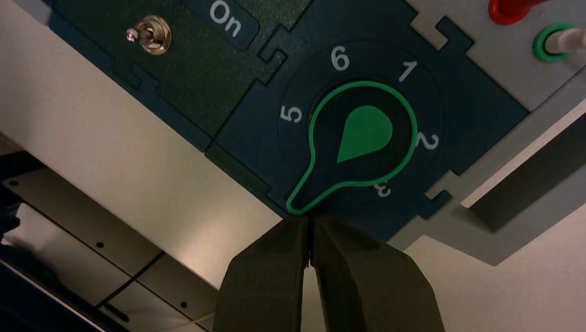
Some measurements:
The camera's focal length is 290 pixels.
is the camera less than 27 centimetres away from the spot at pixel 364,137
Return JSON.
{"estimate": true}

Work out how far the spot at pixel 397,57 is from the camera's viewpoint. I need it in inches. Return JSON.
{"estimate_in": 4.8}

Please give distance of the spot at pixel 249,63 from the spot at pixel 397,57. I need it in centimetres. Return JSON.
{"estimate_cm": 6.3}

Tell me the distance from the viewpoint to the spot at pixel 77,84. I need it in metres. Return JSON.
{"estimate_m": 0.240}

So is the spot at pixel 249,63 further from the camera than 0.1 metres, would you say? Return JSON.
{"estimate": true}

